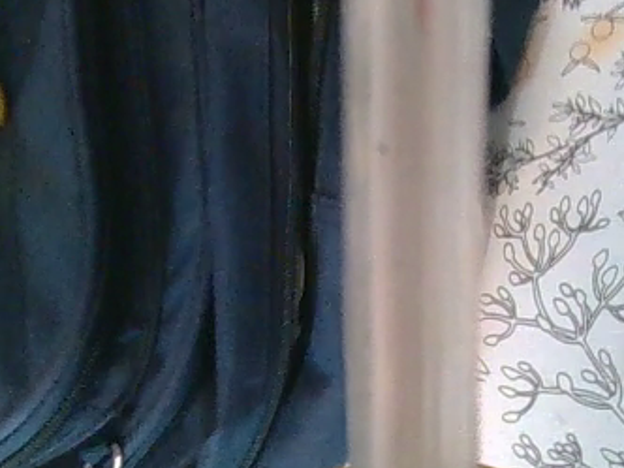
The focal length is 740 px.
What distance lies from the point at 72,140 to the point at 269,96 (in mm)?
58

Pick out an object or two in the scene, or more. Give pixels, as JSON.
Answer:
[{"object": "long flat white packet", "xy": [408, 113]}]

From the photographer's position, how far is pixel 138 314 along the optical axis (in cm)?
20.9

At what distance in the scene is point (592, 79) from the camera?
207 mm

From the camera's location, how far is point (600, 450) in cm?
18.9

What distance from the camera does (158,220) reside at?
212 millimetres

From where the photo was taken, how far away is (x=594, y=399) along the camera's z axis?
19.2 cm

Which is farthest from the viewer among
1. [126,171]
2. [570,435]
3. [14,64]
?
[14,64]

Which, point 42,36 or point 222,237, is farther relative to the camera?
point 42,36

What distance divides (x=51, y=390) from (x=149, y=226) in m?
0.051

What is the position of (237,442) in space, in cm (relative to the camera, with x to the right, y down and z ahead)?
(-2.0, 5.8, 20.8)

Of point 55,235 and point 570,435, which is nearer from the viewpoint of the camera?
point 570,435

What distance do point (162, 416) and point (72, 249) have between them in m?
0.053

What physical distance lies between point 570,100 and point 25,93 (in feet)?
0.540

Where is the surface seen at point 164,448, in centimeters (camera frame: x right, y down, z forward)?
(-4.1, 6.0, 21.3)

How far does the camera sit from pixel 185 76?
0.705ft

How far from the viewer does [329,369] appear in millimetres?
209

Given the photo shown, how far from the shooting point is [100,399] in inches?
8.30
